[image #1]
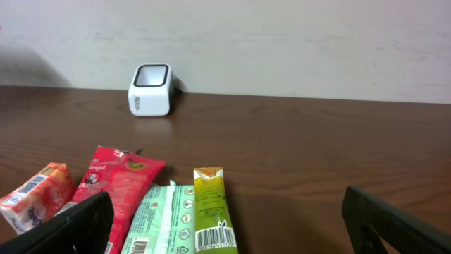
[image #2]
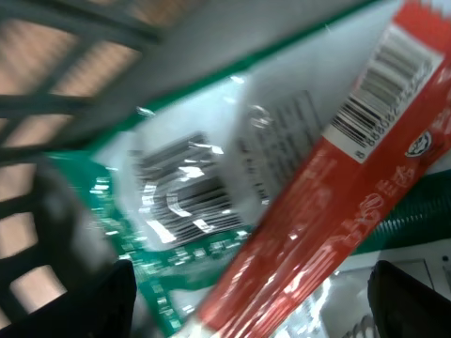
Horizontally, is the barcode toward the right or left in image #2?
Right.
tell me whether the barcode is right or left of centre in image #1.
Left.
